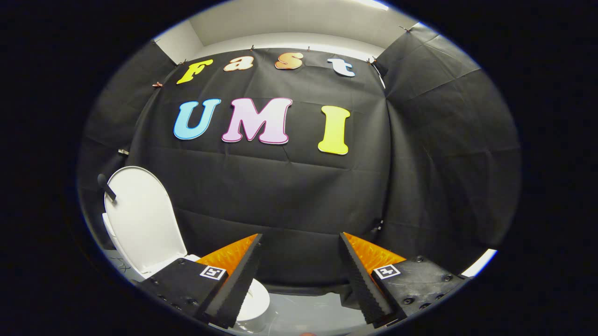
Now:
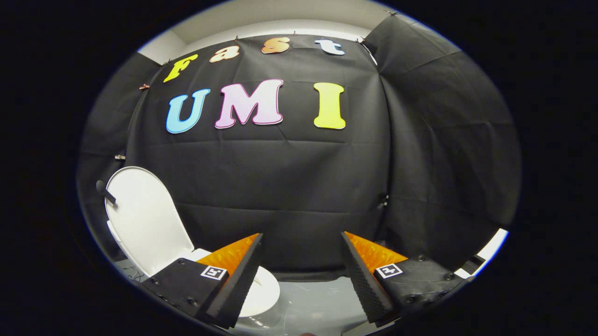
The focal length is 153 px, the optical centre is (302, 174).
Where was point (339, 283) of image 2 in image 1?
[327, 298]
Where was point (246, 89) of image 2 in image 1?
[256, 105]
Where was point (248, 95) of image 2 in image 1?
[257, 112]
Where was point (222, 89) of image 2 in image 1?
[233, 102]
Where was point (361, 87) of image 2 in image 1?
[367, 112]
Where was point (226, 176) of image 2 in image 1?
[228, 190]
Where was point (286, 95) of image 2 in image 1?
[293, 116]
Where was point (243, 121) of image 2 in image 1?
[249, 138]
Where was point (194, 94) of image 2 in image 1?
[205, 102]
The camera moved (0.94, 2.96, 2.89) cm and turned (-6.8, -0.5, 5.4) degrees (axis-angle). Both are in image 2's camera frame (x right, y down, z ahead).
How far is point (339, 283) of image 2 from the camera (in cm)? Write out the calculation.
In image 1: (327, 298)
Lens distortion: too large to triangulate
Depth ≈ 63.9 cm
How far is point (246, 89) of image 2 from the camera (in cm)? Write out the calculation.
In image 1: (256, 105)
Lens distortion: too large to triangulate
Depth ≈ 71.8 cm
